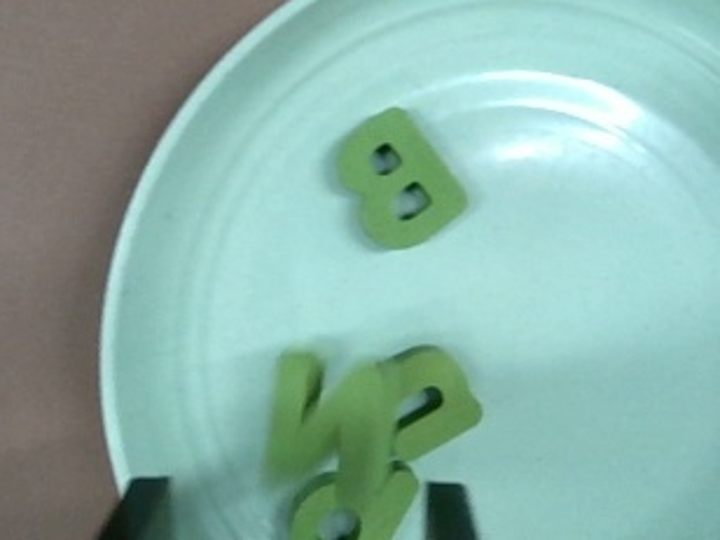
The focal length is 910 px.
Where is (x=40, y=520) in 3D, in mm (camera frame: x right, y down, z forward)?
(-79, 62, 227)

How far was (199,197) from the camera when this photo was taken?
20.8 centimetres

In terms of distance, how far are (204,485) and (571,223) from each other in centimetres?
11.1

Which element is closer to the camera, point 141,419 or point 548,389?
point 141,419

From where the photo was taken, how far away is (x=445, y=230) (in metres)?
0.227

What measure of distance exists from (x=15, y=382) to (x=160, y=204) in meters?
0.062

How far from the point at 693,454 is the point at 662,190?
6.9 cm

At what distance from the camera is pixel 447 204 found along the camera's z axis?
220 mm

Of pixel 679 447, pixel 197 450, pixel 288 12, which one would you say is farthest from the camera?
pixel 679 447

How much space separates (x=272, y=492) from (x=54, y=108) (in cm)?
10.7

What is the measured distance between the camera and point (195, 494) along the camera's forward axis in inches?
8.45

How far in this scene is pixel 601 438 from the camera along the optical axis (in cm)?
23.6

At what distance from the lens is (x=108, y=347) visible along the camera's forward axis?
0.198 metres

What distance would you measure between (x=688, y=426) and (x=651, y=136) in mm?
76

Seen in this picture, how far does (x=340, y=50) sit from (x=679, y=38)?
0.270 feet

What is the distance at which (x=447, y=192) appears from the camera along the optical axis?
21.9 cm

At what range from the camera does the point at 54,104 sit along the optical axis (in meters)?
0.217

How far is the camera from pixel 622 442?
0.236 m

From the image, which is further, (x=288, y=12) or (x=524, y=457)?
(x=524, y=457)

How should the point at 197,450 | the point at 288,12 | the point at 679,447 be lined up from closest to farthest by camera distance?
1. the point at 288,12
2. the point at 197,450
3. the point at 679,447

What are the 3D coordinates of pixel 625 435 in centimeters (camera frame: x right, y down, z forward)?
(6.8, 4.2, 23.6)

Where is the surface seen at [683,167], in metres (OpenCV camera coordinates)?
(0.083, -0.026, 0.230)
